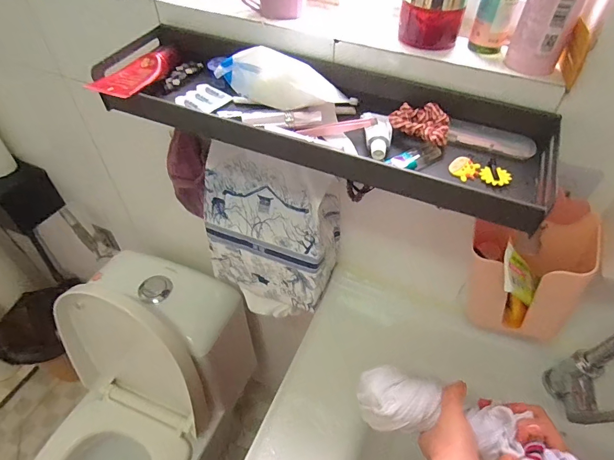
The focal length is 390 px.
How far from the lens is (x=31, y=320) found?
1298 millimetres

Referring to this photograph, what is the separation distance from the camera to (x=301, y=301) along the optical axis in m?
0.676

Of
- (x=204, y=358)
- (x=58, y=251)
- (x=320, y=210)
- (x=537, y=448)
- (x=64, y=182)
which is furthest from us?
(x=58, y=251)

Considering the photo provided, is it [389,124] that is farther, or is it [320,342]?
[320,342]

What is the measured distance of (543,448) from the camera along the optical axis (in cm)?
35.9

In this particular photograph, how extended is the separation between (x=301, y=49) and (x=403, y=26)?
0.394 ft

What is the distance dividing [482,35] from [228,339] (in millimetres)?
848

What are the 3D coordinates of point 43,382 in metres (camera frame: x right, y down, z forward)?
(-0.890, 0.519, 1.366)

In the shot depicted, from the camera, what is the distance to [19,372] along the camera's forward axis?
136.3cm

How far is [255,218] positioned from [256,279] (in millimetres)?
130

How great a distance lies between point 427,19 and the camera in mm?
406

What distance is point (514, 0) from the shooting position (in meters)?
0.380

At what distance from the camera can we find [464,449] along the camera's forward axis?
1.198ft

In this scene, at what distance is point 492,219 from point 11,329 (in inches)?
56.44

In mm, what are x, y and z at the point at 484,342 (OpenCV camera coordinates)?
(301, 190, 634)

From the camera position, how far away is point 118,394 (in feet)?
3.233

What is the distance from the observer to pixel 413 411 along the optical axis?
415 millimetres

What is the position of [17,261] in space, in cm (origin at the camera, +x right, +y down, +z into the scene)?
(-96.8, 10.5, 135.7)

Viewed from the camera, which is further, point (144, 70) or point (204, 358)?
point (204, 358)

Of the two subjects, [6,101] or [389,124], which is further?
[6,101]

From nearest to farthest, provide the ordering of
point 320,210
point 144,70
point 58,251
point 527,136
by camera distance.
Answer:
point 527,136
point 144,70
point 320,210
point 58,251

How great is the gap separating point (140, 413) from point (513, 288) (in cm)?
93.3

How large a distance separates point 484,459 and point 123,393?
0.891 meters
